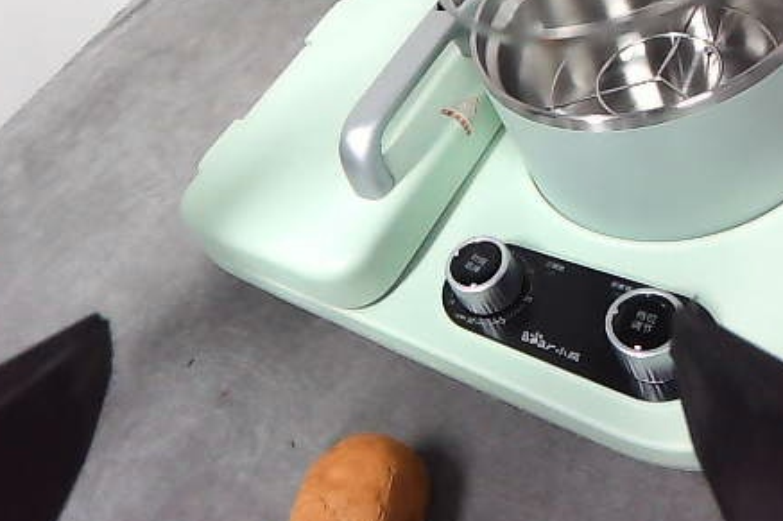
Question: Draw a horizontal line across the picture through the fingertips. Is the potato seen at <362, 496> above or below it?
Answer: below

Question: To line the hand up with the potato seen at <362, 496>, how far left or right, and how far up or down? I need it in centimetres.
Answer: left by 1.3 cm and down by 20.9 cm

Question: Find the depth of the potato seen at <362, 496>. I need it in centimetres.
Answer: 36.6 cm

